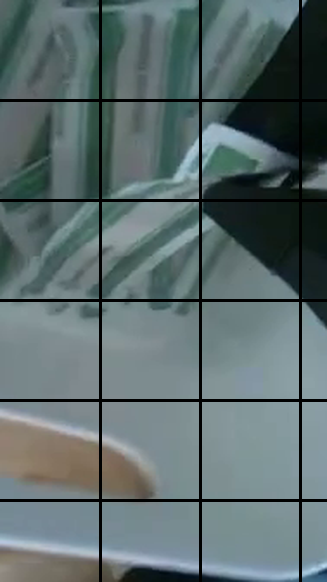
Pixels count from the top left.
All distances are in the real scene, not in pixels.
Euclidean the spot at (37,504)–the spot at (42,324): 6.7 cm.
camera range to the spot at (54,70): 13.3 cm.
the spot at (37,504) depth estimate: 9.6 cm.
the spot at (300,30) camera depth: 6.6 cm.
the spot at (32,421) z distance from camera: 15.6 cm.
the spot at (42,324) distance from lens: 15.7 cm.
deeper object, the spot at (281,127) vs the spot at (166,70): The spot at (166,70).
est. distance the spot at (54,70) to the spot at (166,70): 2.9 cm.
